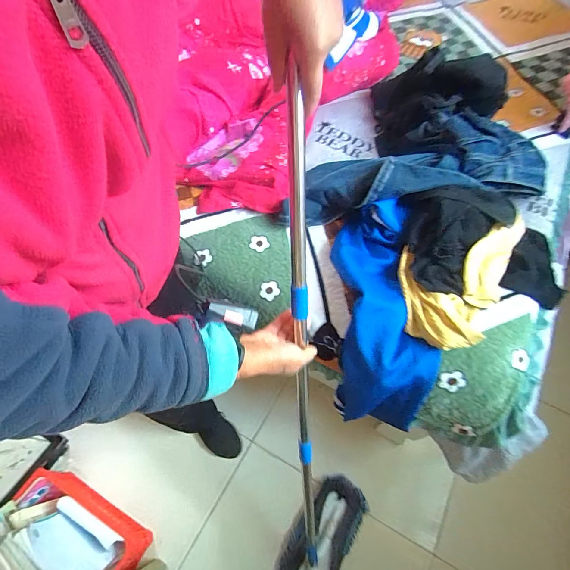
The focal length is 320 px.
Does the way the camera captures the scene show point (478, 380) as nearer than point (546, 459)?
Yes

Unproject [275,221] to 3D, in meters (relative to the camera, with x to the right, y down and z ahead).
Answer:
(-0.024, -0.148, 0.782)

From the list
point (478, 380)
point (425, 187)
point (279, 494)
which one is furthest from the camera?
point (279, 494)

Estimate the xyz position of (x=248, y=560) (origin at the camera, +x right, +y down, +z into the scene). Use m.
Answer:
(-0.101, 0.766, 0.837)

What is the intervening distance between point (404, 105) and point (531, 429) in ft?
2.887

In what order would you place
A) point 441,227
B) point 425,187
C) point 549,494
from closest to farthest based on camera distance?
1. point 441,227
2. point 425,187
3. point 549,494

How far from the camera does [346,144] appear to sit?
38.88 inches

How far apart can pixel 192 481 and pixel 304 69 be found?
107.4 centimetres

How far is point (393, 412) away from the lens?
0.661 m

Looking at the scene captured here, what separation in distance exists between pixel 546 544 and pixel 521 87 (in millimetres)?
1482

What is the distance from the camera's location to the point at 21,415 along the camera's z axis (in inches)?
8.09

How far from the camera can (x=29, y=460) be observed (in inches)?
33.67

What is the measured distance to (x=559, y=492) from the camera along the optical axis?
103.5 cm

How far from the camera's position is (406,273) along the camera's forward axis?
648 mm

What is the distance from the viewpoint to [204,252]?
75.2 cm

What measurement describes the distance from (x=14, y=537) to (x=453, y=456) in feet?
3.179

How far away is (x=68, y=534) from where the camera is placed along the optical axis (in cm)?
73.3

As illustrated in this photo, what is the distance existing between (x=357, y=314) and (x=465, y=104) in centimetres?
68.6

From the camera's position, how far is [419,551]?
84.3cm

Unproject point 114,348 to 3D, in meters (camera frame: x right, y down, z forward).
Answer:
(-0.149, 0.056, 0.277)

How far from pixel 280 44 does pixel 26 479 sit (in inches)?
46.00

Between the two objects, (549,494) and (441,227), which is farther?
(549,494)
